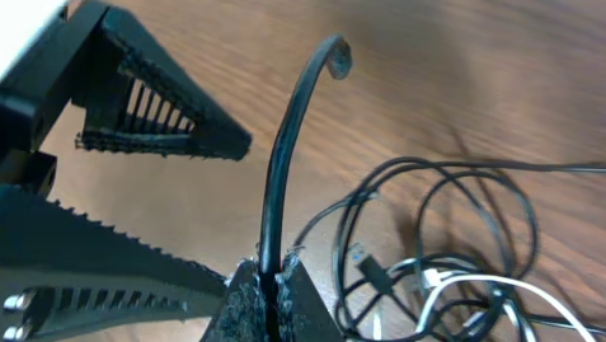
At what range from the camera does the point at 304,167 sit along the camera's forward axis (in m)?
0.411

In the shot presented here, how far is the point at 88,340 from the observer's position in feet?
1.433

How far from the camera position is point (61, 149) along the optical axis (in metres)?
0.507

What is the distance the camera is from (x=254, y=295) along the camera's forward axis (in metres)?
0.081

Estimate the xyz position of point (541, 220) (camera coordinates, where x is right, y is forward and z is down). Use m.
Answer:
(0.188, 0.347, 0.039)

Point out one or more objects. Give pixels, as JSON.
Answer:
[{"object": "black cable", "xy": [286, 143]}]

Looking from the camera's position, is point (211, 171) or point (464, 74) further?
point (211, 171)

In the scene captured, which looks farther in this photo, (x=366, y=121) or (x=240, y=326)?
(x=366, y=121)

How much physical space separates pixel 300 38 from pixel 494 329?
0.324 metres

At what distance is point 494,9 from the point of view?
395 millimetres

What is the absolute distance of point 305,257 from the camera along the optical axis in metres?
0.390

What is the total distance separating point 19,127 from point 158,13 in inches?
17.95

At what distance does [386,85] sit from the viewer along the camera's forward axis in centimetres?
40.6

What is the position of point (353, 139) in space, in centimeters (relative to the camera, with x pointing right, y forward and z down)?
(4.8, 40.4, -3.1)

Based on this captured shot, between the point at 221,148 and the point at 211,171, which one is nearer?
the point at 221,148

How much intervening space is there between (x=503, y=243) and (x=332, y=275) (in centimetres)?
14.3

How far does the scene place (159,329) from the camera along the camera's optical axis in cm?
41.6

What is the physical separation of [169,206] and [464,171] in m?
0.297
